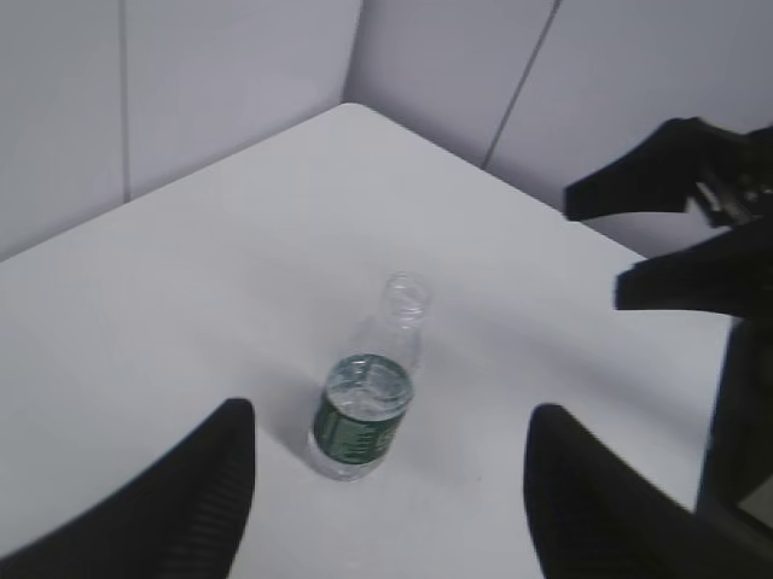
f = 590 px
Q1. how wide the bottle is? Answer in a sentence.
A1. The bottle is approximately 56 mm in width.

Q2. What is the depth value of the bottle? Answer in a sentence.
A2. From the lens, the bottle is about 396 mm away.

